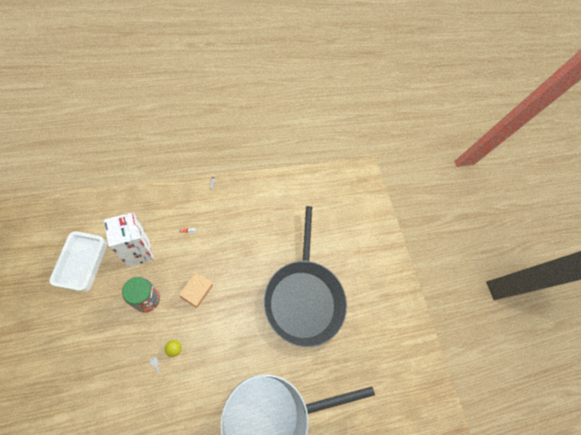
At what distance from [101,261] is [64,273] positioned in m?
0.094

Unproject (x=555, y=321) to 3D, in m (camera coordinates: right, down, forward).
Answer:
(1.372, 0.536, 1.882)

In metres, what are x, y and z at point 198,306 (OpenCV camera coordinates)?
(-0.254, 0.246, 1.001)

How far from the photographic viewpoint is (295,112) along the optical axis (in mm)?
2100

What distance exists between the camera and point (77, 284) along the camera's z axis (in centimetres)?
96.7

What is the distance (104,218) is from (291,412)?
2.461 feet

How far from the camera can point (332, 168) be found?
4.106 ft

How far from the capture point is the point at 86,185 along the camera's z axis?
67.71 inches

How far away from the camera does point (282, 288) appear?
105.8cm

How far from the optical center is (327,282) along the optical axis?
1.081 m

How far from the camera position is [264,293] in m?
1.004

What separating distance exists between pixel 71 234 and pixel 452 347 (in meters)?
1.668

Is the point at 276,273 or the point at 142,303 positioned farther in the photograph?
the point at 276,273

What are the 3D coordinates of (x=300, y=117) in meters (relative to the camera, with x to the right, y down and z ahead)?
(0.056, -0.579, 2.092)

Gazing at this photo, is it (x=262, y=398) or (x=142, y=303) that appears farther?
(x=262, y=398)

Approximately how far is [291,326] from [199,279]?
288 millimetres

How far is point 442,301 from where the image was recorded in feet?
5.947

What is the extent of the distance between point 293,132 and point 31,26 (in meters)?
1.574

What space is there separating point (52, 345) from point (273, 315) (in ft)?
1.854

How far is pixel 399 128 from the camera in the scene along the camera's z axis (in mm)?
2189
